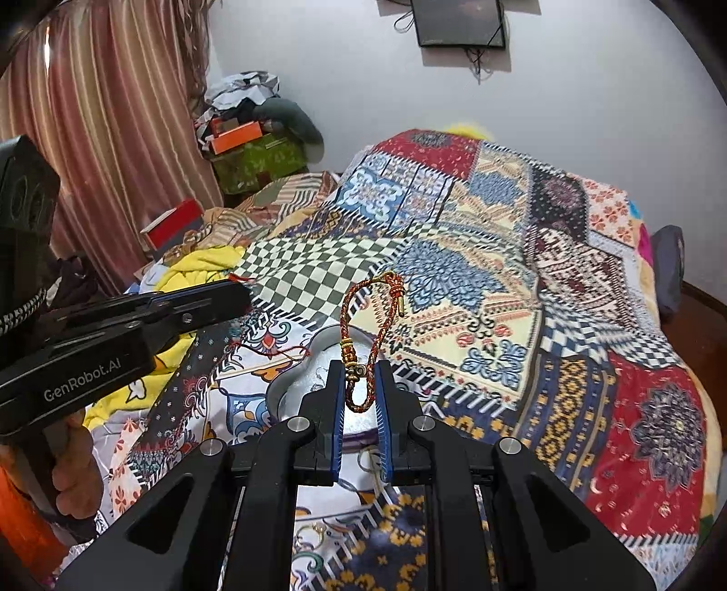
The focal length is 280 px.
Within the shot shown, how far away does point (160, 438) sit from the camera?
0.226 m

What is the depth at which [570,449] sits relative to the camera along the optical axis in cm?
14.6

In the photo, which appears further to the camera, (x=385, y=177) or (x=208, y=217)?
(x=208, y=217)

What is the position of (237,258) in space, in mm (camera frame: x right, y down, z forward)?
(-229, -82, 513)

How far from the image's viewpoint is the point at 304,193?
98.6 centimetres

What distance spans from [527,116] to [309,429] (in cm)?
141.8

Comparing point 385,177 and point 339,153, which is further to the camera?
point 339,153

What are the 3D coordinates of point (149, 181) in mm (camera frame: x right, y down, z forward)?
(-1286, -748, 1293)

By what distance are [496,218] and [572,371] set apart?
0.382 meters

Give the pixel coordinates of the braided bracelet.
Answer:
[368,318]

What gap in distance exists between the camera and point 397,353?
0.237 meters

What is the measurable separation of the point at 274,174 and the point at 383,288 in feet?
4.855

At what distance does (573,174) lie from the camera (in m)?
0.509

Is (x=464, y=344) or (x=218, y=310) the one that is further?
(x=464, y=344)

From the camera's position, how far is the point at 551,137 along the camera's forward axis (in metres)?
0.875

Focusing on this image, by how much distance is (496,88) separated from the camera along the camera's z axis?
0.864 meters

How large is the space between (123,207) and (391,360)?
5.884ft

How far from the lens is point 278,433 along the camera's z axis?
0.072 m
